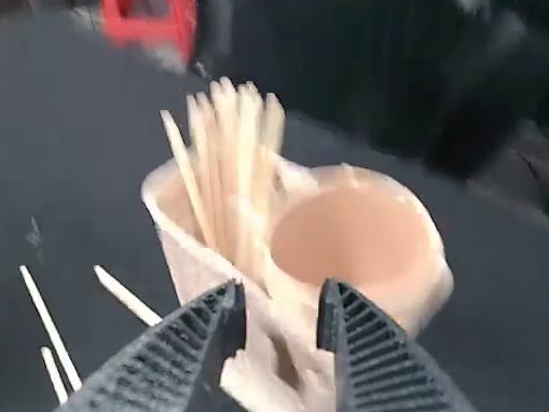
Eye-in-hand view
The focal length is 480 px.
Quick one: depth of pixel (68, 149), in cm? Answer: 49.5 cm
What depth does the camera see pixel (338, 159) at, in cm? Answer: 48.1 cm
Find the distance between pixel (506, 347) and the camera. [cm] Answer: 34.9 cm
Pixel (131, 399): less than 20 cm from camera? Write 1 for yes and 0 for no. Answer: 1
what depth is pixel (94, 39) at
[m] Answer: 0.622 m
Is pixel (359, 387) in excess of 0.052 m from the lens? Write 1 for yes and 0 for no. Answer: 1
